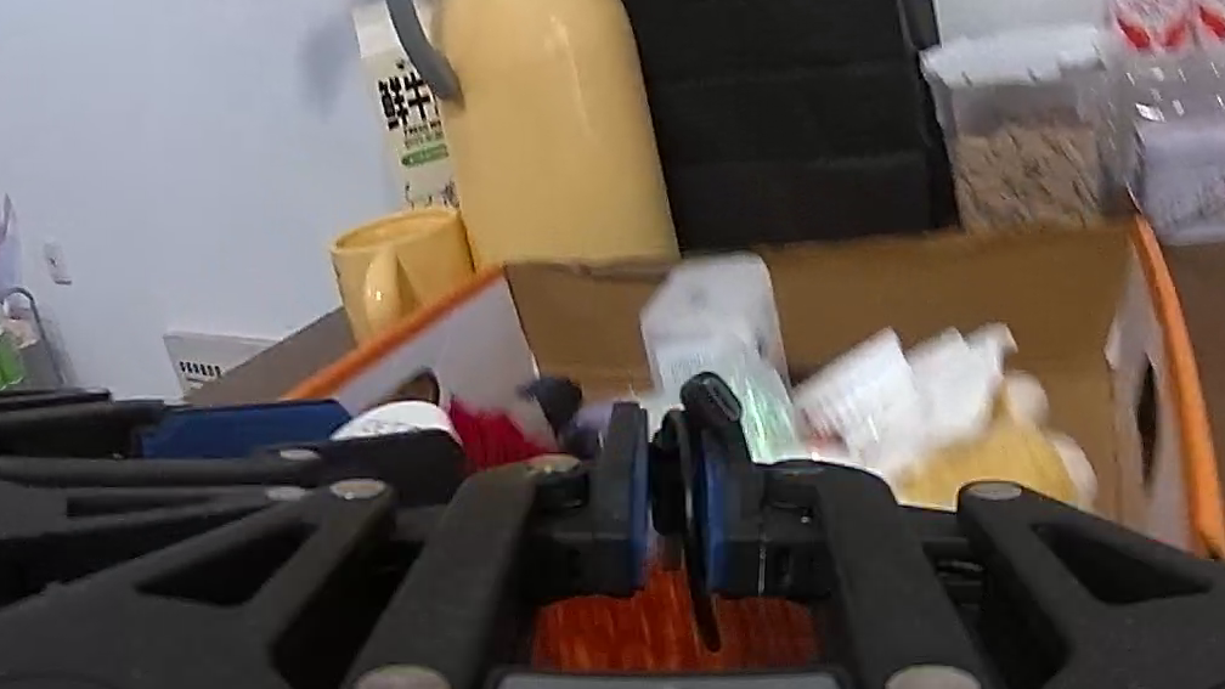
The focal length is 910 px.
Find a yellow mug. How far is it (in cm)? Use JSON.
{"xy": [396, 264], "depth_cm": 56.6}
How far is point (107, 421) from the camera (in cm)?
18.1
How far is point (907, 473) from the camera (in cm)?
25.0
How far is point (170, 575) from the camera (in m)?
0.07
